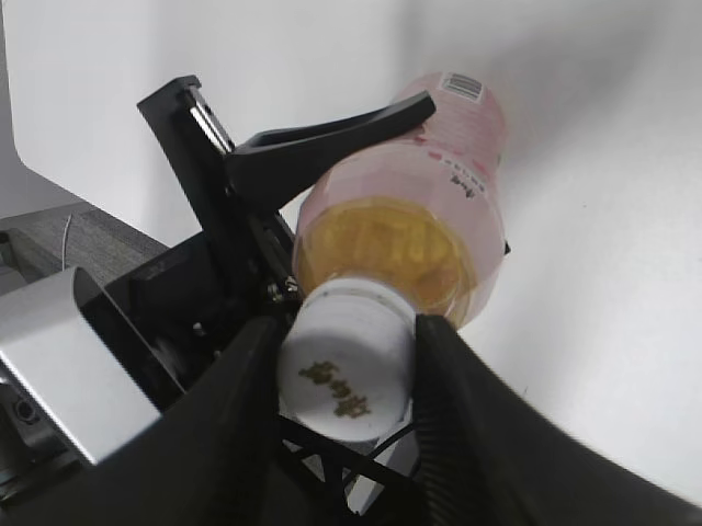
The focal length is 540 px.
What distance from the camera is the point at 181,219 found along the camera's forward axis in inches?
19.39

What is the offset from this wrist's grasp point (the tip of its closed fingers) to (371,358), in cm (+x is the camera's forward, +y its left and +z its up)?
(-1.7, -0.5, 0.3)

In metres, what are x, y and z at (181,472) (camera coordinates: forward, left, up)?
(0.066, 0.021, -0.028)

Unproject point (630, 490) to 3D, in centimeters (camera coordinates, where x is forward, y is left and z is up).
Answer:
(6.1, -3.1, -2.8)

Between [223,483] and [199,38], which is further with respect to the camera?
[199,38]

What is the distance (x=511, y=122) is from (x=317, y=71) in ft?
0.451

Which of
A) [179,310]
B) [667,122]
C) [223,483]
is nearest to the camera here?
[223,483]

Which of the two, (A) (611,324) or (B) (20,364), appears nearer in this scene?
(B) (20,364)

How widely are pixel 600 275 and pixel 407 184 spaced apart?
18.7 cm

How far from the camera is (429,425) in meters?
0.102

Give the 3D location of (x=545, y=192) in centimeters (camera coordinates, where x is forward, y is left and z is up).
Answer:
(28.9, -10.3, 2.7)

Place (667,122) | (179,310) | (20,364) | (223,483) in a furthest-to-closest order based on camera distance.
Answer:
(667,122) → (179,310) → (20,364) → (223,483)

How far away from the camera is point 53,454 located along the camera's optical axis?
0.742 ft

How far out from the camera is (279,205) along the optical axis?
0.623 feet

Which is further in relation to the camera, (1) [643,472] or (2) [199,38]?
(2) [199,38]

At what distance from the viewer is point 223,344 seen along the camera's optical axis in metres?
0.191

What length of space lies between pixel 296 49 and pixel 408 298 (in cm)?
28.6

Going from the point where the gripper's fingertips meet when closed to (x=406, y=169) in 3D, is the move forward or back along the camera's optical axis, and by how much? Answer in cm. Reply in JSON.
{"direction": "forward", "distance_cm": 2.2}

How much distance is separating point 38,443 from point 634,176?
291 millimetres

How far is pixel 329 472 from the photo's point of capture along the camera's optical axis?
53.9cm

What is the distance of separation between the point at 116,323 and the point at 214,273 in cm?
5.4

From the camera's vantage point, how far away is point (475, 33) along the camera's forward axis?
11.41 inches

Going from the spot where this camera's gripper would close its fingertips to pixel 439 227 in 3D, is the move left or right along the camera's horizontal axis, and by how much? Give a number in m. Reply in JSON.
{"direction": "right", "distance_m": 0.022}

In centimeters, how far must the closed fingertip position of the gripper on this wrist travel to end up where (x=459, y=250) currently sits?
3.9

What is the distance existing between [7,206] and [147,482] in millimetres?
838

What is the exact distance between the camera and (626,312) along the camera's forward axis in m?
0.280

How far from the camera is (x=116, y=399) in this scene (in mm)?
134
